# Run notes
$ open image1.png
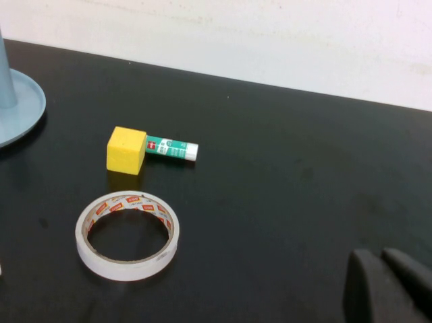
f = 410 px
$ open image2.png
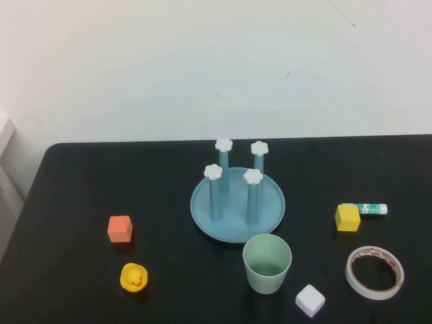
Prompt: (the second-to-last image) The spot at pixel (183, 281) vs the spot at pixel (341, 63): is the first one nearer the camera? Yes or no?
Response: Yes

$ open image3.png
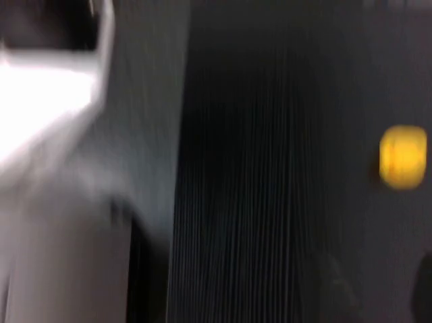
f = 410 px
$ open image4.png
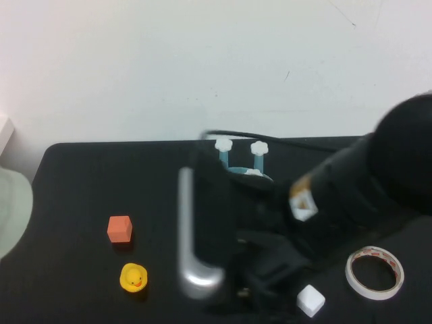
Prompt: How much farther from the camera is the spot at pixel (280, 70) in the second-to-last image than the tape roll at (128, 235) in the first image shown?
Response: 4.4 inches

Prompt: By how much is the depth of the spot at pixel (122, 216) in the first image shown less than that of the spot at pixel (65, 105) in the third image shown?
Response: 3.2 inches

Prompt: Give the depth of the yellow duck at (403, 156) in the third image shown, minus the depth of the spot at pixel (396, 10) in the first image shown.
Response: -4.4 inches

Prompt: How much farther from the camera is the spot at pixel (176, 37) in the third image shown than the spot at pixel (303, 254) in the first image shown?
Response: 4.0 inches

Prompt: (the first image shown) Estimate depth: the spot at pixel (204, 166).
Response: 19.0 inches

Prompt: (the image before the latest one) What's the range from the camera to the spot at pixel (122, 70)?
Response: 19.6 inches

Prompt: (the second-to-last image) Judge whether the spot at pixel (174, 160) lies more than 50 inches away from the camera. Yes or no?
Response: No

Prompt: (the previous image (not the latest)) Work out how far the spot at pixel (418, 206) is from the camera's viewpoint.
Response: 17.9 inches

